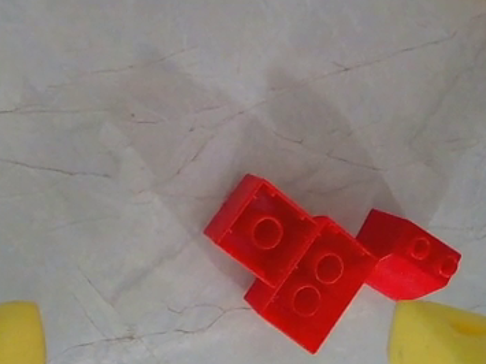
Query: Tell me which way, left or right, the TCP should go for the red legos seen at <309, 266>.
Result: Hmm, right.
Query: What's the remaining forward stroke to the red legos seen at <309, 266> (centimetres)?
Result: Approximately 10.3 cm.
